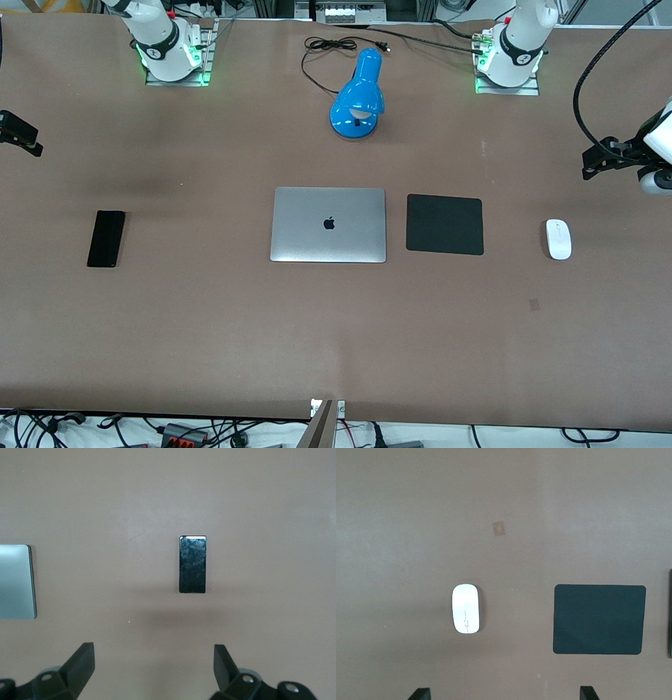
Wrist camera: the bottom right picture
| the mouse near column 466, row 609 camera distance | 56.1 centimeters. |
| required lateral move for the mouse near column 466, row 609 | Left. |
